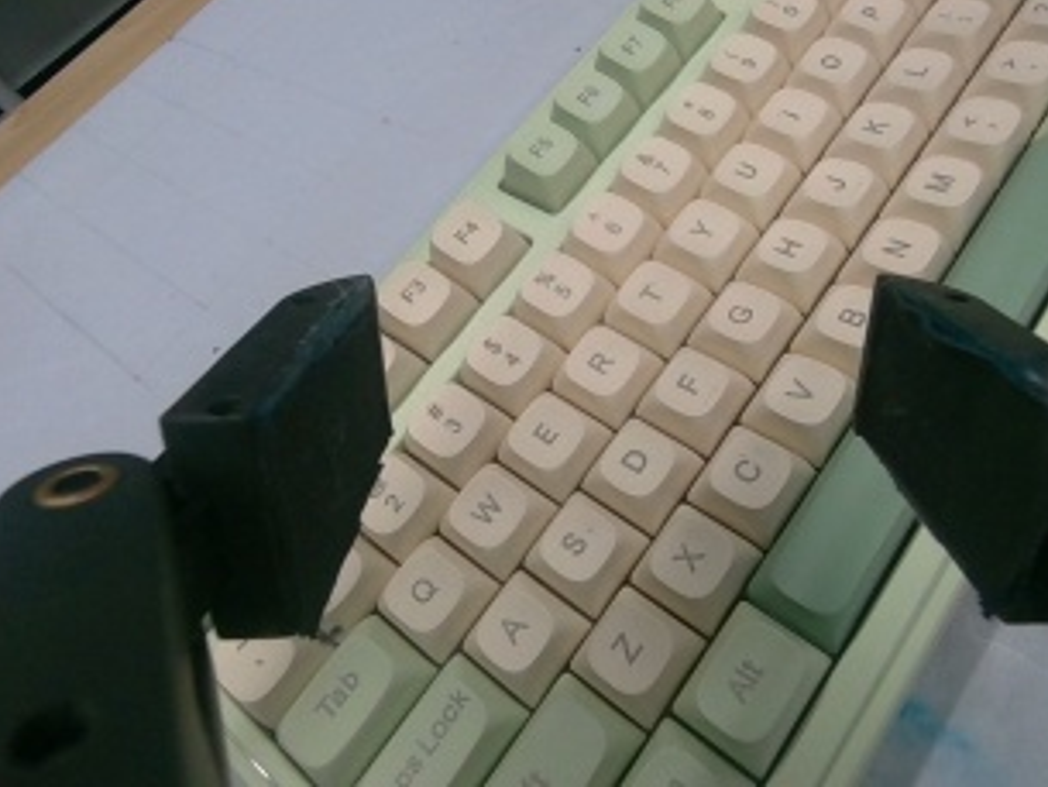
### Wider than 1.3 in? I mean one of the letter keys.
Nope.

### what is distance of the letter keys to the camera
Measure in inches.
About 5.7 in.

